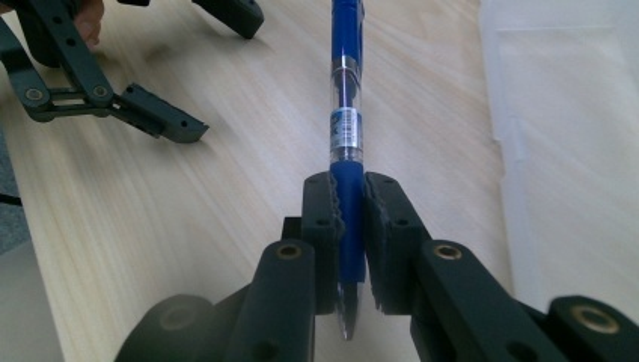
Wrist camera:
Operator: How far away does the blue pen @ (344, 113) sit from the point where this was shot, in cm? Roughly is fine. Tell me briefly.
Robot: The distance between the lens and the blue pen @ (344, 113) is 10 centimetres.
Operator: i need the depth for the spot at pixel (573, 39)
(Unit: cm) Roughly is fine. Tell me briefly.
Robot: The camera is separated from the spot at pixel (573, 39) by 18 centimetres.
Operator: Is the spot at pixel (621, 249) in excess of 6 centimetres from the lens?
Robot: yes
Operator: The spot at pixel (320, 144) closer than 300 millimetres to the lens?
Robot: yes
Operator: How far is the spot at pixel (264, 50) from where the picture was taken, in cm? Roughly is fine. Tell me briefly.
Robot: The depth of the spot at pixel (264, 50) is 20 centimetres.
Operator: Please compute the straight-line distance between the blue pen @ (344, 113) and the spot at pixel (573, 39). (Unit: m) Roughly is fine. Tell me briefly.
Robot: From the blue pen @ (344, 113) to the spot at pixel (573, 39) it is 0.16 metres.
